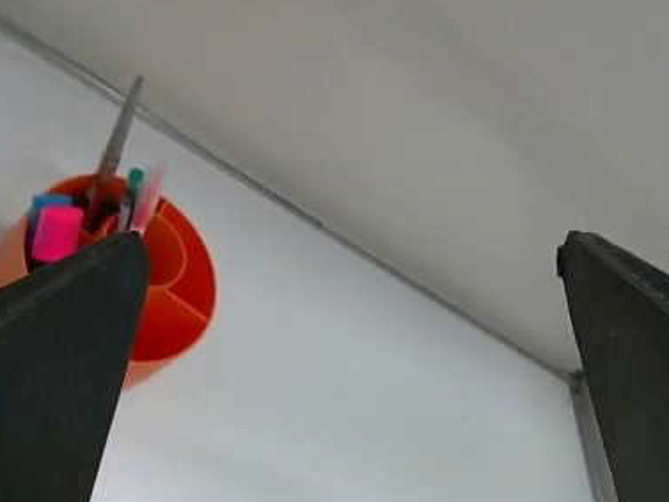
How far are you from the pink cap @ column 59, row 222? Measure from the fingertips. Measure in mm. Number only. 343
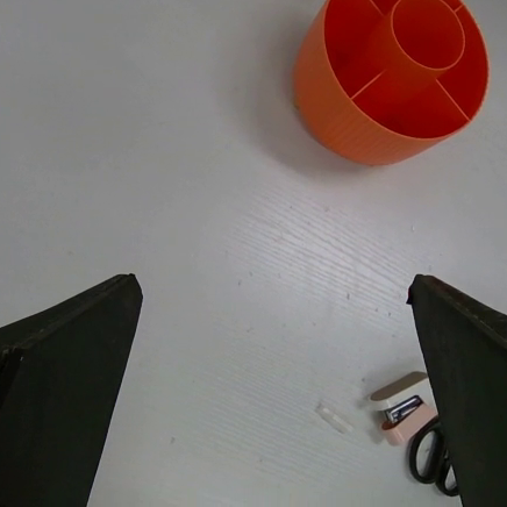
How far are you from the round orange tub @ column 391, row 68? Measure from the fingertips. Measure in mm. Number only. 241
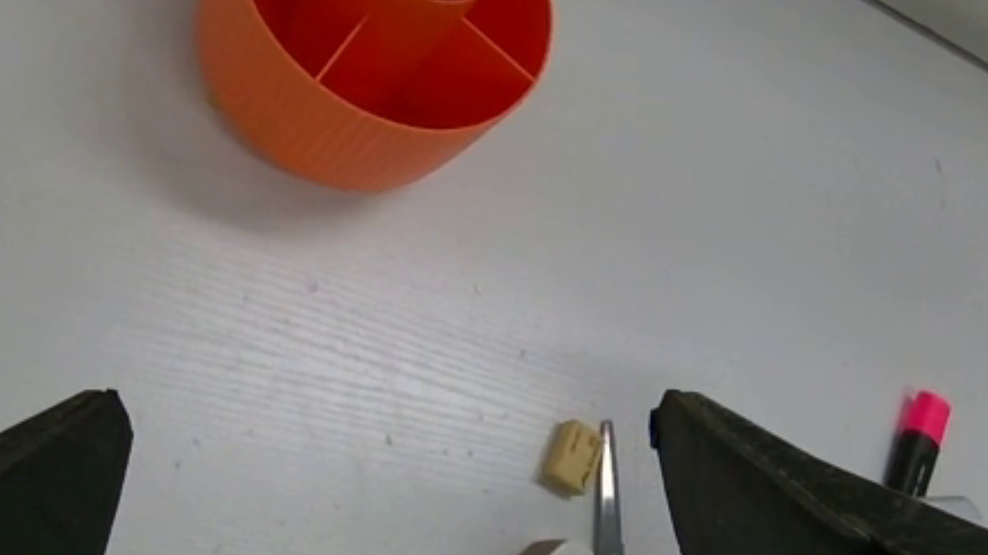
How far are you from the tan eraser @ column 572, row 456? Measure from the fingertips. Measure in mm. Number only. 313
